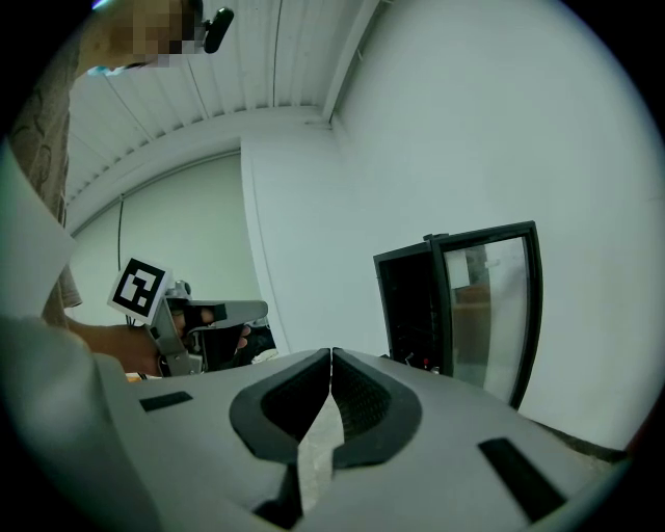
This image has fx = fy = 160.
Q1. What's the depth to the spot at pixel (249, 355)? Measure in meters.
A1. The depth is 1.100 m.

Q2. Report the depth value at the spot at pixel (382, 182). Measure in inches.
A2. About 41.2 in from the camera.

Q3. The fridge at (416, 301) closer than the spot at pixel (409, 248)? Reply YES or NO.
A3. NO.

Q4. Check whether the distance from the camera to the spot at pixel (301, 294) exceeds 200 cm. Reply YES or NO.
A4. NO.

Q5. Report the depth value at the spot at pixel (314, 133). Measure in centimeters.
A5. Estimated at 133.6 cm.

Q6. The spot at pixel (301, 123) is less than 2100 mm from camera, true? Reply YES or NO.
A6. YES.

